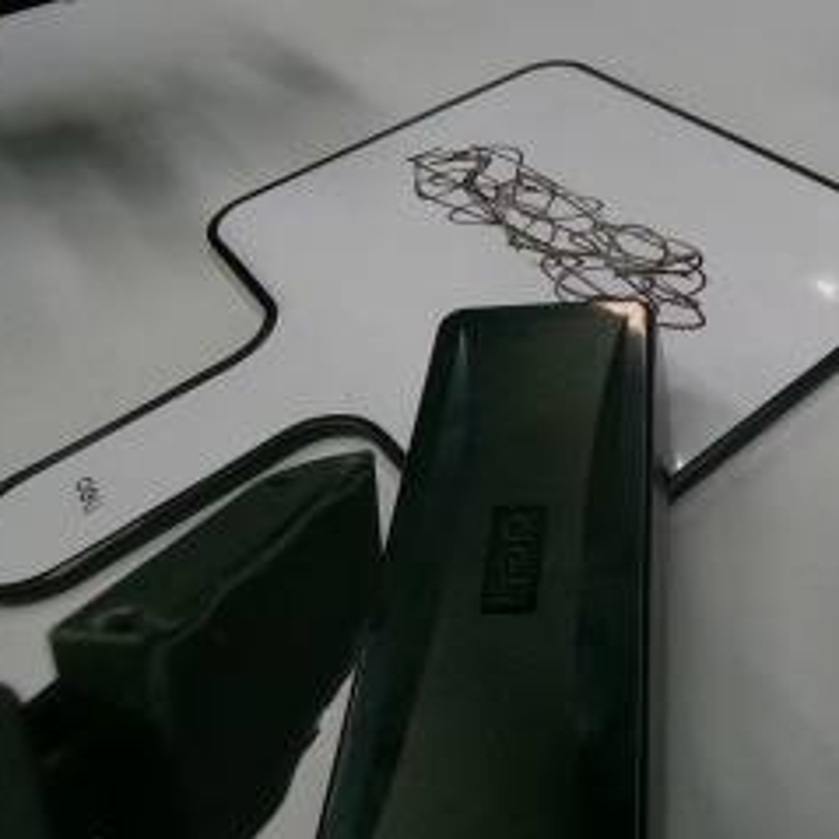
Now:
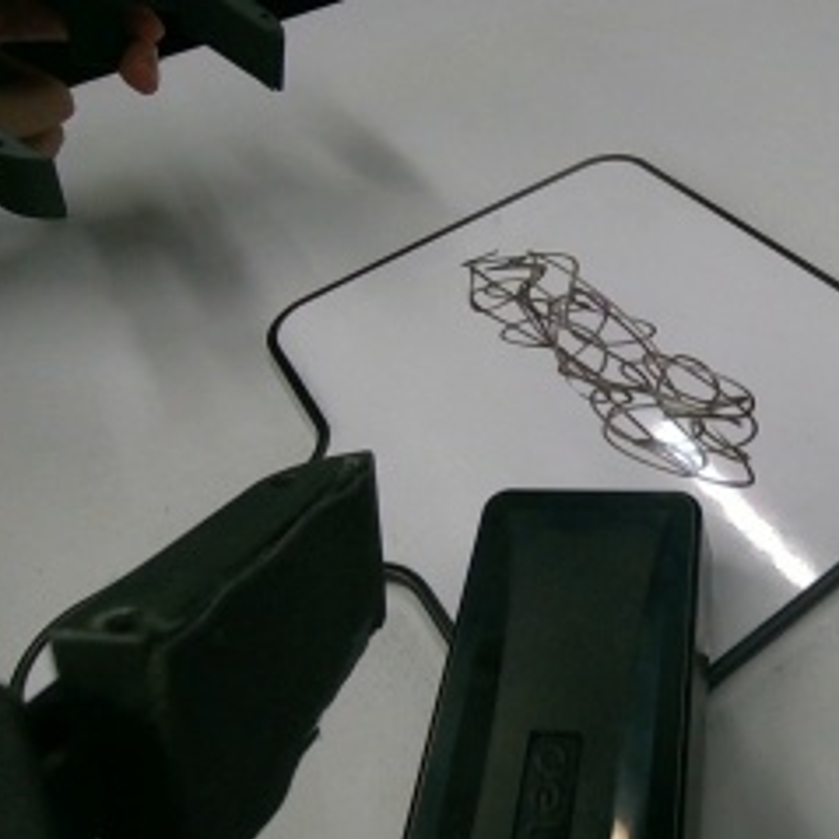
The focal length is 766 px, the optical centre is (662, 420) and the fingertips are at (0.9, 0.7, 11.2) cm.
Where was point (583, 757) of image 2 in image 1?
[548, 524]
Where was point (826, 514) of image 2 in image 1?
[776, 345]
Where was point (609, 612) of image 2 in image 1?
[567, 403]
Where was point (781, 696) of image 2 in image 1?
[739, 504]
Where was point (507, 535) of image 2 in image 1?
[462, 345]
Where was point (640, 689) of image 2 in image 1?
[601, 464]
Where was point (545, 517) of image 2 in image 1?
[501, 328]
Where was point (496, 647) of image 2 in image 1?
[456, 440]
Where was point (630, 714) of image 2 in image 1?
[593, 485]
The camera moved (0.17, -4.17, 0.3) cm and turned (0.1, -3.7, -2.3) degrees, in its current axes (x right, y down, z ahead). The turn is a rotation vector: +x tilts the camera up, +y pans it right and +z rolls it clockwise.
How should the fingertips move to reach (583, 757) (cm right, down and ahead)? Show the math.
Match in image 1: (548, 524)
Lens distortion: small
With the camera's turn undone = (548, 524) rotated by (-0.1, 3.7, 2.3) degrees = (594, 521)
Disparity in y = 521 - 757 = -236 px
Pixels from centre = 521 - 420 = 101 px
Depth = (focal length · move down - pixels from centre · move ahead) / disparity = (766 · (-4.17) - 101 · 0.3) / (-236) = (-3194.22 - 30.3) / (-236) = -3224.52 / (-236) = 13.7 cm
Right of the camera = (x - centre x) · depth / focal length = (583 - 662) · 13.7 / 766 = -1.4 cm
Down from the camera = (y - centre y) · depth / focal length = (757 - 420) · 13.7 / 766 = 6.0 cm
Offset = (right, down, depth) - fingertips = (-1.4, 6.0, 13.7) - (0.9, 0.7, 11.2) = (-2.3, 5.3, 2.5) cm
Between the fingers? no
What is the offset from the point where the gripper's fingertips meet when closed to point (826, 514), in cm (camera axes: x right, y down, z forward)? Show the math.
Match in image 1: (776, 345)
Lens distortion: small
With the camera's turn undone = (776, 345) rotated by (-0.1, 3.7, 2.3) degrees = (830, 351)
Disparity in y = 351 - 514 = -163 px
Pixels from centre = 351 - 420 = -69 px
Depth = (focal length · move down - pixels from centre · move ahead) / disparity = (766 · (-4.17) - (-69) · 0.3) / (-163) = (-3194.22 - (-20.7)) / (-163) = -3173.52 / (-163) = 19.5 cm
Right of the camera = (x - centre x) · depth / focal length = (826 - 662) · 19.5 / 766 = 4.2 cm
Down from the camera = (y - centre y) · depth / focal length = (514 - 420) · 19.5 / 766 = 2.4 cm
Offset = (right, down, depth) - fingertips = (4.2, 2.4, 19.5) - (0.9, 0.7, 11.2) = (3.3, 1.7, 8.3) cm
Between the fingers? no
